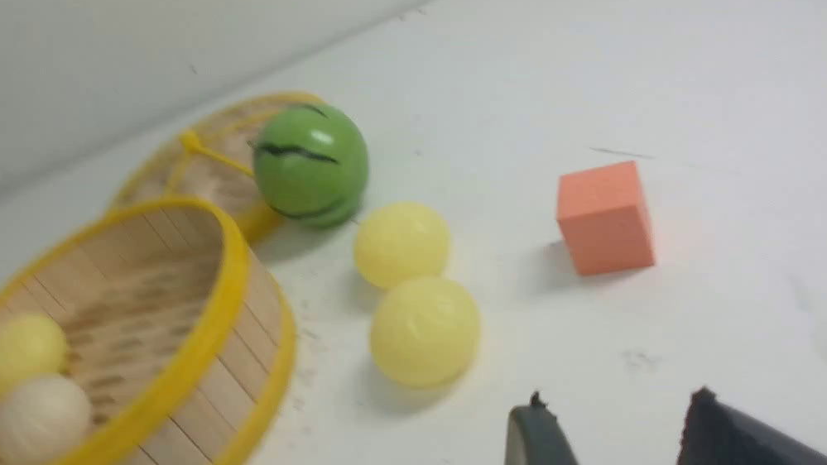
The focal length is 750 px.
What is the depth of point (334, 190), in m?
0.471
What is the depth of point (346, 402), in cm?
38.3
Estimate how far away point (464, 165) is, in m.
0.489
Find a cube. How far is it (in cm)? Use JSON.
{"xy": [604, 219], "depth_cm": 34.0}
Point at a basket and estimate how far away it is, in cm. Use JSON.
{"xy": [156, 288], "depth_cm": 49.7}
